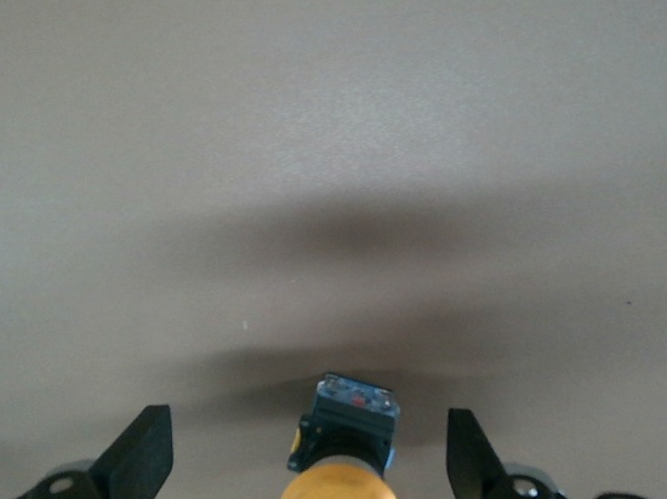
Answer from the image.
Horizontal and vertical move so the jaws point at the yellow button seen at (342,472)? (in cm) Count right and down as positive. [+1, +1]
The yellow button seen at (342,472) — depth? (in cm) 14
